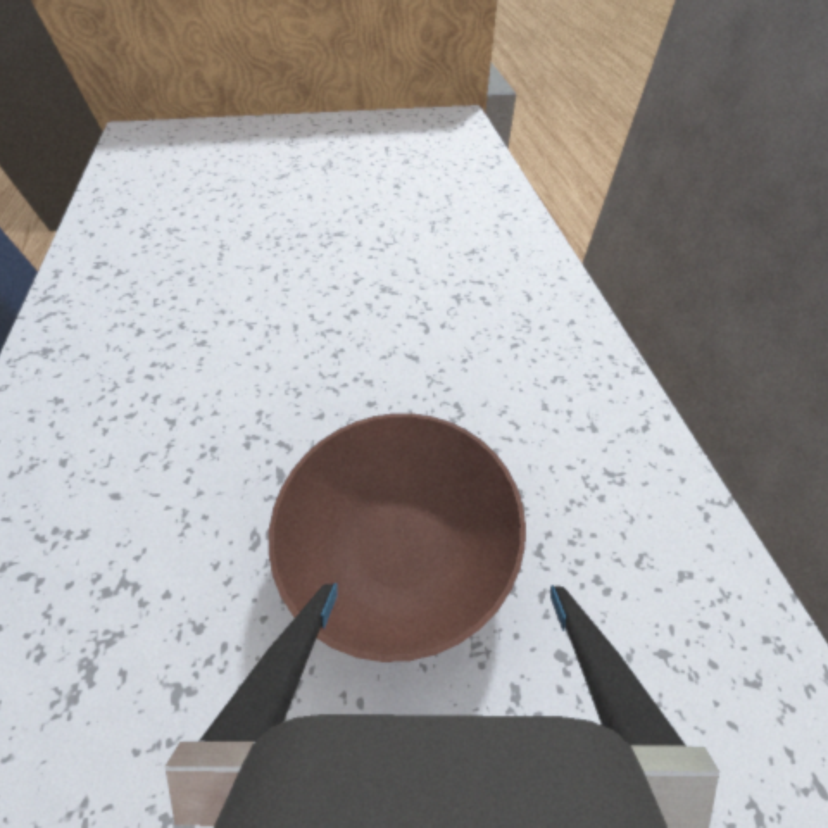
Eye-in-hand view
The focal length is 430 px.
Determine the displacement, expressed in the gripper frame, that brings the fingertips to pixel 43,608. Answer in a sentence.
The move is 8.7 in to the left, 2.6 in down and 3.0 in forward.

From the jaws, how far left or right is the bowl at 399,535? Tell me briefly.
Around 1.1 in to the left.

